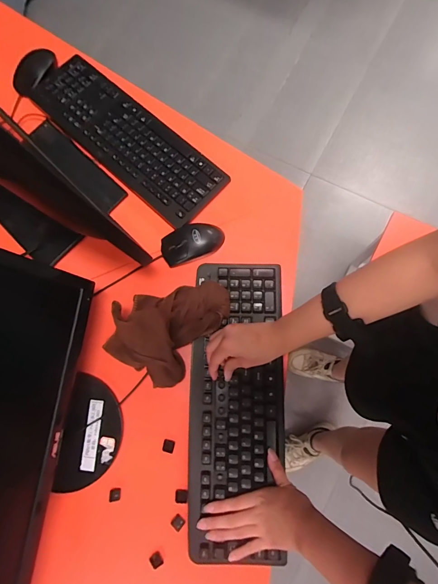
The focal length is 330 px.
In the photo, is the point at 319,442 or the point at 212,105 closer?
the point at 319,442

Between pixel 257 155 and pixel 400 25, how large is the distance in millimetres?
1081

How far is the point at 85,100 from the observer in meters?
0.664

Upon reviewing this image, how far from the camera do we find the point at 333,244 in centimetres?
140.5

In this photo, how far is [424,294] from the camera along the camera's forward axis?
13.36 inches

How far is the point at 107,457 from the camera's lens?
523 millimetres

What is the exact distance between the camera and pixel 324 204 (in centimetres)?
144.8

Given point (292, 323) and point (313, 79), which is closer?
point (292, 323)

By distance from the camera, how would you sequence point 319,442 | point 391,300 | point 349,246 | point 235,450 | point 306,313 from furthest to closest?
point 349,246, point 319,442, point 235,450, point 306,313, point 391,300

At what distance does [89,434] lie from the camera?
538 mm

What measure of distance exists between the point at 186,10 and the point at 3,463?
2204mm

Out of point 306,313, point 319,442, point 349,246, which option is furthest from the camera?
point 349,246

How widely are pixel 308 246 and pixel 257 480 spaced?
3.539 feet

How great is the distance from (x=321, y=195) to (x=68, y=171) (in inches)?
44.07

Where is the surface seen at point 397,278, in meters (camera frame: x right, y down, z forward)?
(0.184, -0.014, 0.342)

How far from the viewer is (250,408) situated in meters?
0.514

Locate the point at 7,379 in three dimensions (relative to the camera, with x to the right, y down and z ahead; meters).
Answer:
(-0.463, 0.191, 0.729)

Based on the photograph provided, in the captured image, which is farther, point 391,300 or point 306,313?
point 306,313

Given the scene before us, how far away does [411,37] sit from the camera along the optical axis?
1.692 m

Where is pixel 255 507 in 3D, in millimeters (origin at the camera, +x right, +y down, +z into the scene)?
(51, 303, 469)

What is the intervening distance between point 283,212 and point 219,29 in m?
1.656

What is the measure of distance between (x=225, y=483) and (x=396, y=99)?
1825mm

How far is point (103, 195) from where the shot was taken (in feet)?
2.056
